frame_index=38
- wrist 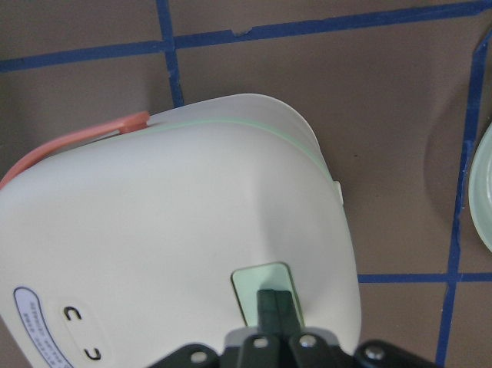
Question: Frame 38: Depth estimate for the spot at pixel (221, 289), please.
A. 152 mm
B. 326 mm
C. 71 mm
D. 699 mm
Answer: A

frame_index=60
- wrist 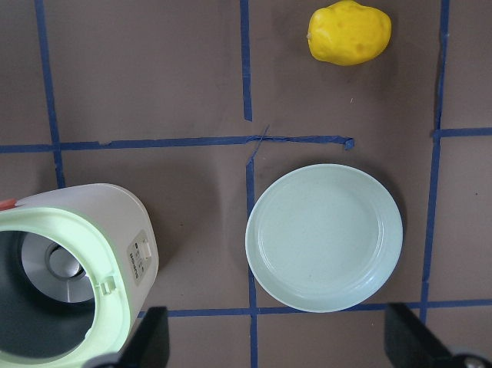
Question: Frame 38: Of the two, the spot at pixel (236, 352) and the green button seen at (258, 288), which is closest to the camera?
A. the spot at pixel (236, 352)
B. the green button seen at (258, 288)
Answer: A

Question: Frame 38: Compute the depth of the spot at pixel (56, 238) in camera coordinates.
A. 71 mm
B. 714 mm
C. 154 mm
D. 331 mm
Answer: C

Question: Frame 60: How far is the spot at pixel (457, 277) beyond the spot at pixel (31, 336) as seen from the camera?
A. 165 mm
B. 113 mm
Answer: B

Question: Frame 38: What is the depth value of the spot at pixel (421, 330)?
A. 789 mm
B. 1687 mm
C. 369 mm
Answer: C

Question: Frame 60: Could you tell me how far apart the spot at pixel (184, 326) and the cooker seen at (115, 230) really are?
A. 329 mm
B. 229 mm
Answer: B

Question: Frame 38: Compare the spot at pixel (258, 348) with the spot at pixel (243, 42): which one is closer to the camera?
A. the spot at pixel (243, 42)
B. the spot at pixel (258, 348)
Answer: B

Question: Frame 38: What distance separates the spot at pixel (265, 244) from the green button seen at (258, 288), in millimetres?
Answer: 21 mm

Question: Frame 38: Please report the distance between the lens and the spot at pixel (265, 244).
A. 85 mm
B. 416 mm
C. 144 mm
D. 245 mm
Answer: C

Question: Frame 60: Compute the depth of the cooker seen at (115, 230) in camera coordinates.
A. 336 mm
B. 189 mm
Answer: A

